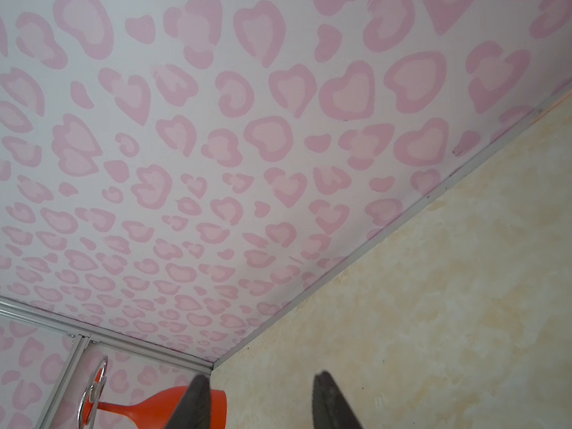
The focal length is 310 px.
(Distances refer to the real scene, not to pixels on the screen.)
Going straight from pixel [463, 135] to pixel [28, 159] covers 27 inches.
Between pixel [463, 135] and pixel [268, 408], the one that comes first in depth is pixel [463, 135].
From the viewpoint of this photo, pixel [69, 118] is 17 inches away.
